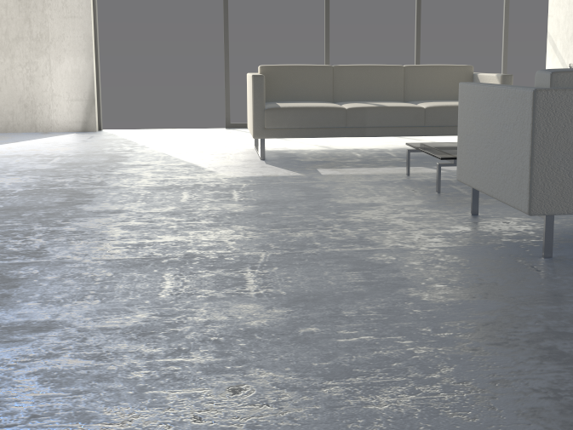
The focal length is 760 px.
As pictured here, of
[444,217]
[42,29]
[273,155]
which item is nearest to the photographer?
[444,217]

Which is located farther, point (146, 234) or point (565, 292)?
point (146, 234)

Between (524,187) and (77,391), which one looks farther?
(524,187)

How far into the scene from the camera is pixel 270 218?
10.9 feet

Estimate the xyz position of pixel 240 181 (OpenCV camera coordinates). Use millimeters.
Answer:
(-262, -192, 4347)

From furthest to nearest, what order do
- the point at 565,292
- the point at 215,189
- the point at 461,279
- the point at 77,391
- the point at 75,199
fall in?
the point at 215,189, the point at 75,199, the point at 461,279, the point at 565,292, the point at 77,391

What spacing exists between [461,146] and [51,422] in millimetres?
2241

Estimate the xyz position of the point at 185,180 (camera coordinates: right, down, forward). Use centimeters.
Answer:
(-59, -20, 442)

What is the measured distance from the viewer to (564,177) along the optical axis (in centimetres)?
255

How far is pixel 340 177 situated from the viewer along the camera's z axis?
14.7 feet

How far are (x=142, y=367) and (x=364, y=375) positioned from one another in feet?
1.65

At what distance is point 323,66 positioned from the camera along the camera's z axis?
5.77 m

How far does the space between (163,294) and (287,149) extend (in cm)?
372

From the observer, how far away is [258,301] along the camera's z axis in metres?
2.20

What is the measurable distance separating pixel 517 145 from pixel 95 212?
6.28 ft

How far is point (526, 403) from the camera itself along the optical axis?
1.53m

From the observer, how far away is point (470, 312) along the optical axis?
207 centimetres

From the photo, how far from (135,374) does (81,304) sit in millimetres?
557

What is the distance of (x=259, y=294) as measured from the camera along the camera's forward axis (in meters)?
2.27

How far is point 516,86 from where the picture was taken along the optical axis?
2.69 metres

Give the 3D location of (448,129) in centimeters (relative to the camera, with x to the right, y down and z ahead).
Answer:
(116, -61, 535)

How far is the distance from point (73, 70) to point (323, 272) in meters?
5.52

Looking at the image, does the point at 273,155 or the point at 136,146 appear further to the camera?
the point at 136,146
